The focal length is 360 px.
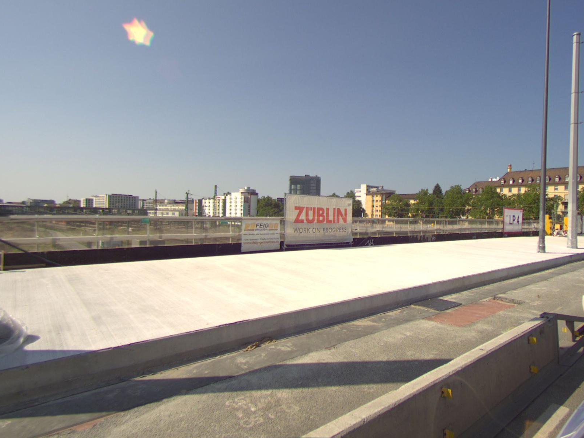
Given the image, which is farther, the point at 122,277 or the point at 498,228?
the point at 498,228

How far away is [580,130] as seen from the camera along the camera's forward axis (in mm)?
15995

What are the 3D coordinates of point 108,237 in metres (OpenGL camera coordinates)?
(-4.57, -0.44, -9.29)

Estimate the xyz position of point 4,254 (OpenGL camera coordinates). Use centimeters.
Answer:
(-609, -72, -800)

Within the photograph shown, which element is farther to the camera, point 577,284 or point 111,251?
point 111,251

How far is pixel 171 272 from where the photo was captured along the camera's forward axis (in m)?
7.69

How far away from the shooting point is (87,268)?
7.79 metres

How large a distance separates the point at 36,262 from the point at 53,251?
387mm

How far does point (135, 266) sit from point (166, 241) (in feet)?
6.54

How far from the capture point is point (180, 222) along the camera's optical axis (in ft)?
33.9

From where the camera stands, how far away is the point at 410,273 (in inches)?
316

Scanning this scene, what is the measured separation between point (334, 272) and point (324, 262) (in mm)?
1361

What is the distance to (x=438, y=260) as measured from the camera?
1035 cm

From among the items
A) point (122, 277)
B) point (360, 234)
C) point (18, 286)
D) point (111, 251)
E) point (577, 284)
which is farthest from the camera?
point (360, 234)

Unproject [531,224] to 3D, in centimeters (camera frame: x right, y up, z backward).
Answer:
(1840, -42, -2696)

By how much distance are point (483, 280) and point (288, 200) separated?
654 cm

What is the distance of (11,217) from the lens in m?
8.13

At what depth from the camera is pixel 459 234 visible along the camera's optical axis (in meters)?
20.0

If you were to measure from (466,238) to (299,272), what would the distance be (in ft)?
46.3

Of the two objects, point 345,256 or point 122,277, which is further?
point 345,256

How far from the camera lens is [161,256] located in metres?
10.0

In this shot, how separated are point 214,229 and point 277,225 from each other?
235 cm

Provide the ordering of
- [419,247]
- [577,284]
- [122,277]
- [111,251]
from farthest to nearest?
[419,247], [111,251], [577,284], [122,277]
